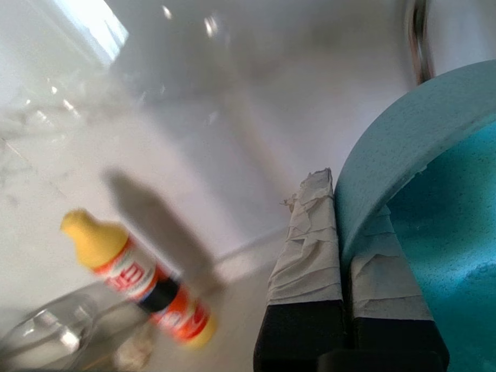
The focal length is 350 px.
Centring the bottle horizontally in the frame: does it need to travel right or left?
Right.
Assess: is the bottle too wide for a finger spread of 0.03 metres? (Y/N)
Y.
